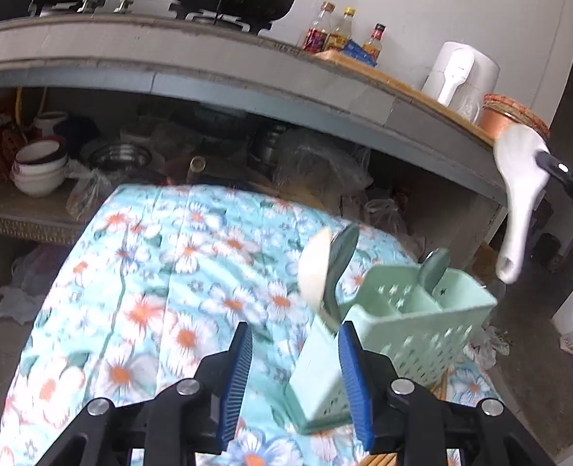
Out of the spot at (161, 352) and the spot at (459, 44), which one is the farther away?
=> spot at (459, 44)
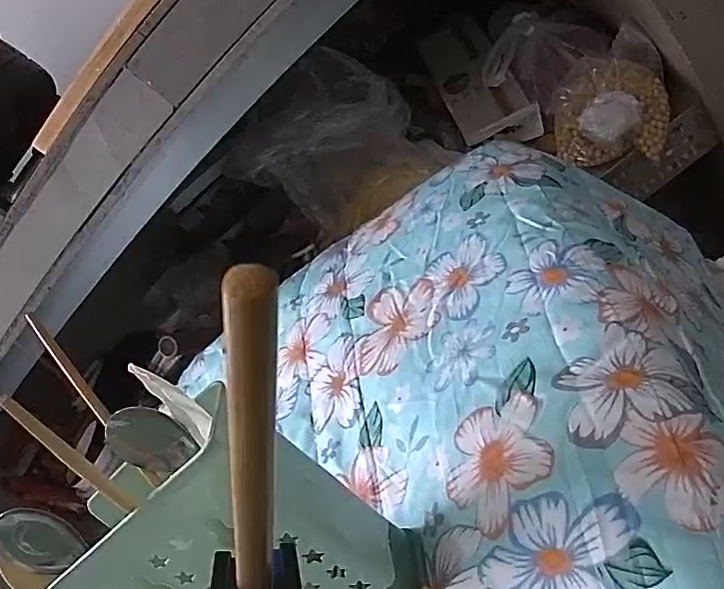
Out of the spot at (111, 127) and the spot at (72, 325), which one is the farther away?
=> spot at (72, 325)
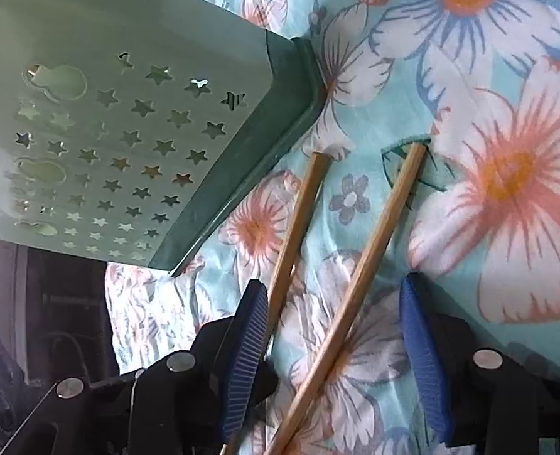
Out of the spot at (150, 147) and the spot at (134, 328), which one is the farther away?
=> spot at (134, 328)
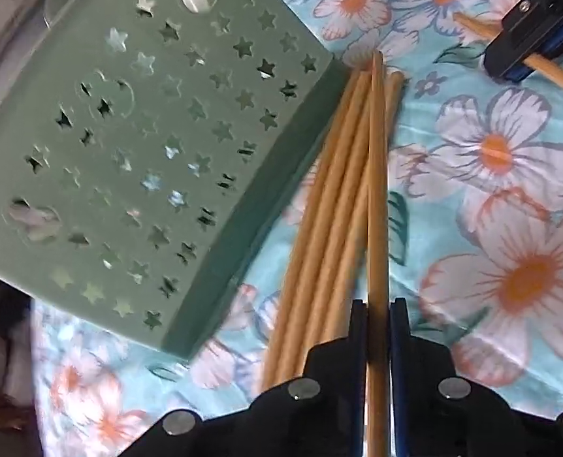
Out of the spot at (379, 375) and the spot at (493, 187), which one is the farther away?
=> spot at (493, 187)
